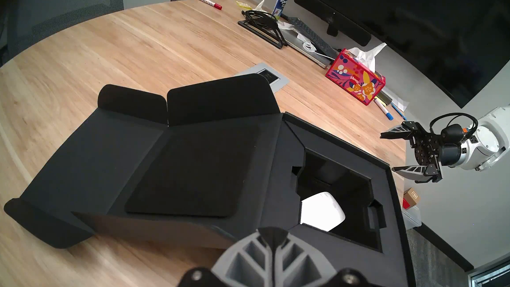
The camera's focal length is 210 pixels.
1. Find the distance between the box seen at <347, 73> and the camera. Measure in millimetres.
857 mm
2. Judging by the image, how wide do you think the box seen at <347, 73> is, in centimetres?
11.8 cm
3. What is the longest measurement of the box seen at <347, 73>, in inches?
8.8 in
